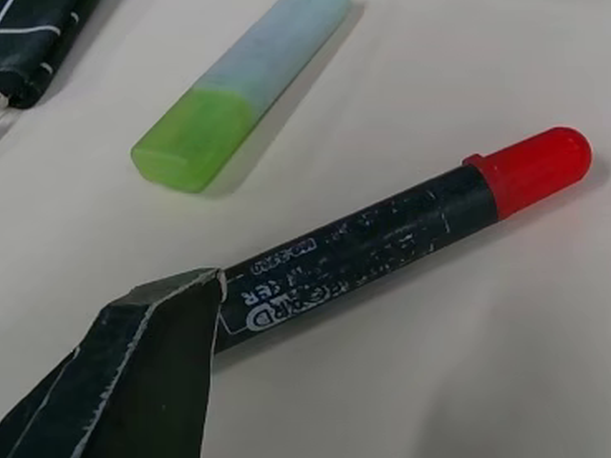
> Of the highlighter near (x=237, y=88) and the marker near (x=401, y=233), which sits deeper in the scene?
The highlighter is more distant.
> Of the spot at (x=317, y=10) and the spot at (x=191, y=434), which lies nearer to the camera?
Should be the spot at (x=191, y=434).
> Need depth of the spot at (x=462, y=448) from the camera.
Estimated at 0.142 m.
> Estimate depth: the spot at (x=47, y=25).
Looks like 0.297 m.
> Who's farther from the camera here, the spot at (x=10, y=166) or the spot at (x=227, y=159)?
The spot at (x=10, y=166) is more distant.
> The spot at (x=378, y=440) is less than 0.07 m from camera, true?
no
